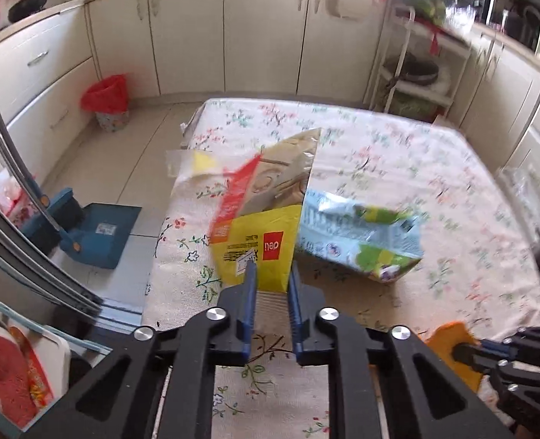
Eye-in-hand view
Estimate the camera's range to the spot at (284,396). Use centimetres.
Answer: It's 12.2 centimetres away.
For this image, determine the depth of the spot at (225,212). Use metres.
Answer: 0.161 metres from the camera.
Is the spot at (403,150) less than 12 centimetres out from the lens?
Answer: No.
